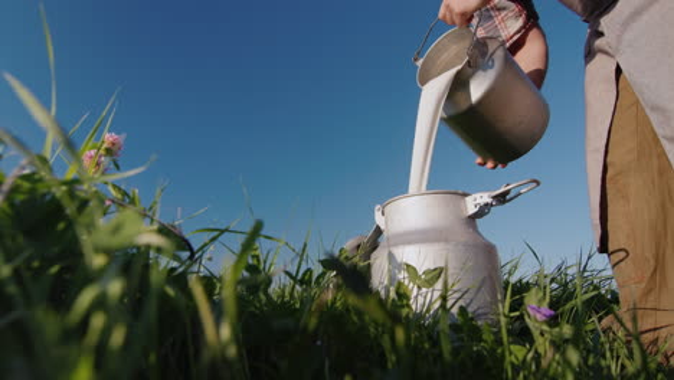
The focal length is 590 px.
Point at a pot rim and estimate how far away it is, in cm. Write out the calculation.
Location: (427, 195)
Edges: (382, 205), (470, 193)
Size in the image = sqrt((470 - 382)^2 + (205 - 193)^2) = 89 px
Actual size ≈ 17.9 cm
Distance = focal length * actual size / size in the image = 590 * 17.9 / 89 = 118.7 cm
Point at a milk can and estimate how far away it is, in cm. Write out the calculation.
Location: (441, 248)
Edges: (363, 246), (494, 246)
Size in the image = 494 - 363 = 131 px
Actual size ≈ 25.4 cm
Distance = focal length * actual size / size in the image = 590 * 25.4 / 131 = 114.4 cm
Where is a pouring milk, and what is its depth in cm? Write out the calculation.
Location: (428, 127)
Edges: (412, 192), (447, 71)
Size in the image = sqrt((447 - 412)^2 + (192 - 71)^2) = 126 px
Actual size ≈ 28.9 cm
Distance = focal length * actual size / size in the image = 590 * 28.9 / 126 = 135.3 cm
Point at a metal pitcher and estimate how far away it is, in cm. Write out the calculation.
Location: (486, 95)
Edges: (431, 25), (529, 150)
Size in the image = sqrt((529 - 431)^2 + (150 - 25)^2) = 159 px
Actual size ≈ 38.0 cm
Distance = focal length * actual size / size in the image = 590 * 38.0 / 159 = 141.0 cm
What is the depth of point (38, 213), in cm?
62.6
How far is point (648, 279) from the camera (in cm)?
121.6
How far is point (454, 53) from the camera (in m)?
1.48
